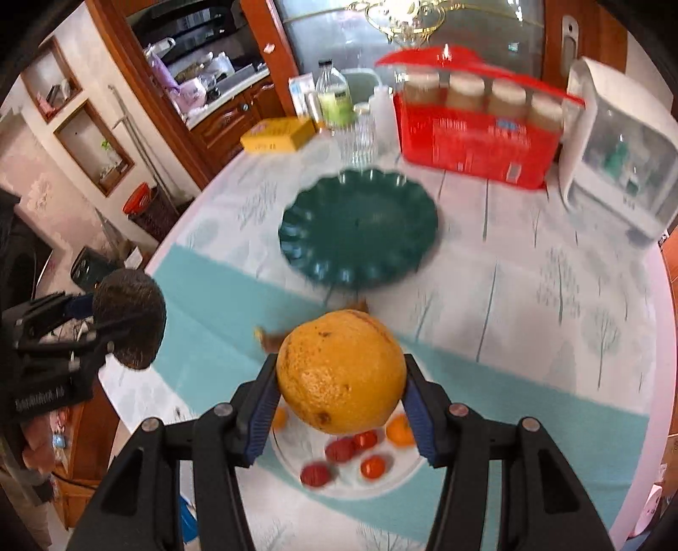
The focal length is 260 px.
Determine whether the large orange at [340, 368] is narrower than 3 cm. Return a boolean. false
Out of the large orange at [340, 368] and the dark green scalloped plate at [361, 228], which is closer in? The large orange.
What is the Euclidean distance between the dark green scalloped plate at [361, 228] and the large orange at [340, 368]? That's roughly 32.3 cm.
